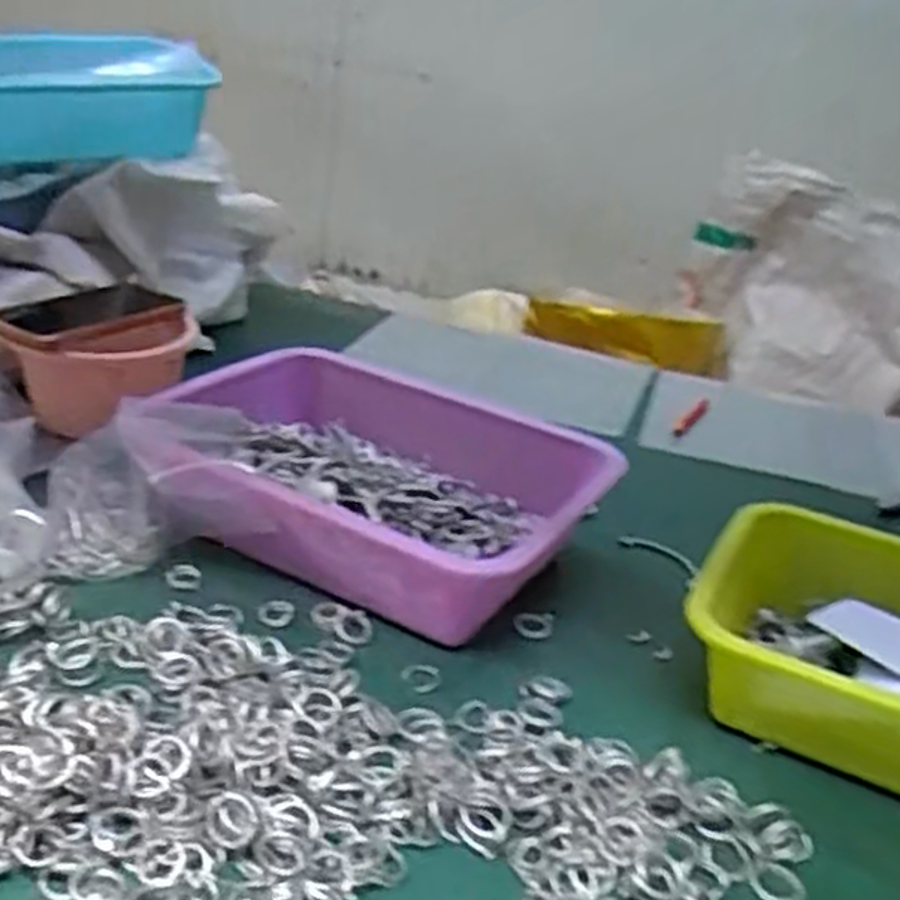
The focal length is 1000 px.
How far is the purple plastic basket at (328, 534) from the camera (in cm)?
68.1
